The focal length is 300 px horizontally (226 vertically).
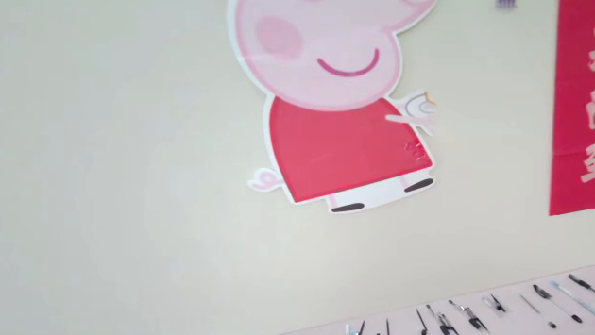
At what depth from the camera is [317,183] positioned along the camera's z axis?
501 mm

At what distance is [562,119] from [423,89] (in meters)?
0.252

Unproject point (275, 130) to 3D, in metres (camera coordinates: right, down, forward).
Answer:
(-0.024, -0.066, 0.499)

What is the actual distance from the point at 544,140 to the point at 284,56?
1.406ft

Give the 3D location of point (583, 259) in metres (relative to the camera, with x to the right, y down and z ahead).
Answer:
(0.613, 0.241, 0.462)

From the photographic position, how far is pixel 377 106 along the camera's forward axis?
47.0 centimetres

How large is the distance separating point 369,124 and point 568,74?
0.339 meters

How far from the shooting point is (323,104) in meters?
0.476

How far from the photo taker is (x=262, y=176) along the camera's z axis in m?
0.512

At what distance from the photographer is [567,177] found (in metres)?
0.450

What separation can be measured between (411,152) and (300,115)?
171 mm

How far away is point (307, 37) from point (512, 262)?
60.7cm

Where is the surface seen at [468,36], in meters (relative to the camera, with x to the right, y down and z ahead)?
(0.239, -0.246, 0.450)

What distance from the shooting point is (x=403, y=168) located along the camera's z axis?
481 millimetres

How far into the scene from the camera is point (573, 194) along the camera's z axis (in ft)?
1.469

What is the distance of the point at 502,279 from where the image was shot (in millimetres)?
491

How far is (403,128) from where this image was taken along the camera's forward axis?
47.1 cm
